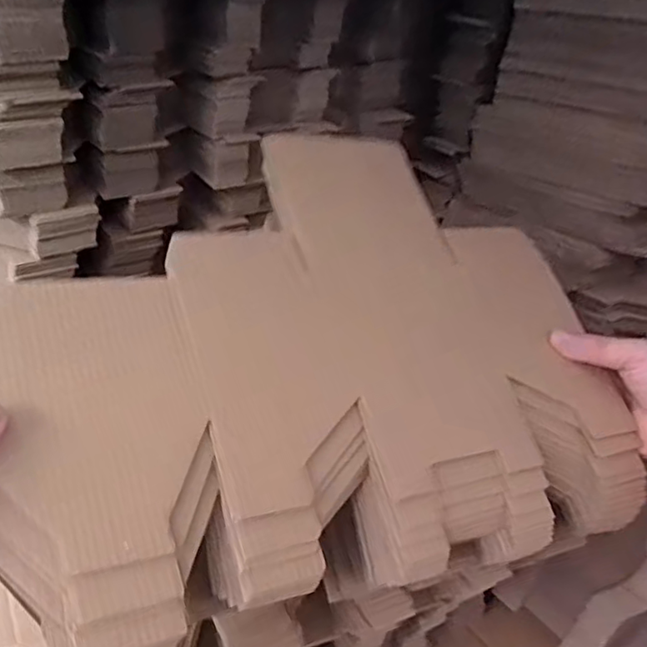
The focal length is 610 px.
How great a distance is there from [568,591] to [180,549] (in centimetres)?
47.6

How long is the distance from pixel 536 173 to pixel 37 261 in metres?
0.442

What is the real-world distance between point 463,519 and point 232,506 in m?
0.145

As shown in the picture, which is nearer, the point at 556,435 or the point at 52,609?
the point at 52,609

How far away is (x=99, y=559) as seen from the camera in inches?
9.87

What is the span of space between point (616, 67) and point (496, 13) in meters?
0.119

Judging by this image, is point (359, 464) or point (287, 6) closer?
point (359, 464)

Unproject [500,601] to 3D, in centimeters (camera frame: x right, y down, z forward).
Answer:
(19.5, 31.6, 68.0)

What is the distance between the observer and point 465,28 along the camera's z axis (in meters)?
0.639

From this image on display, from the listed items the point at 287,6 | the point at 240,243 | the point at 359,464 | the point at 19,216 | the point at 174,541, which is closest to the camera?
the point at 174,541

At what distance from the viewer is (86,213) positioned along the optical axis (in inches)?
18.43

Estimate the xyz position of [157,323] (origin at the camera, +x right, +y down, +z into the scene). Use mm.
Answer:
(-91, 2, 324)

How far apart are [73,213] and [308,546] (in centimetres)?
31.6

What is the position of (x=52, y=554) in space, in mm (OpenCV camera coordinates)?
(-119, 101, 243)

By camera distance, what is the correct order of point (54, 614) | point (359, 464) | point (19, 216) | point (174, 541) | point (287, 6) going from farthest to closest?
point (287, 6) > point (19, 216) > point (359, 464) > point (174, 541) > point (54, 614)

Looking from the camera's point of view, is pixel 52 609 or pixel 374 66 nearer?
pixel 52 609

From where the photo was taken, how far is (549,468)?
0.417 metres

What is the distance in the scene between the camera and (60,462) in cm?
26.4

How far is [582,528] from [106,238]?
422 mm

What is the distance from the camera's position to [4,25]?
1.343ft

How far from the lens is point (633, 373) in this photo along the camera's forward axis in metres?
0.435

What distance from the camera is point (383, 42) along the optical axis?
61.6 centimetres

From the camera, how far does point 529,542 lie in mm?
377
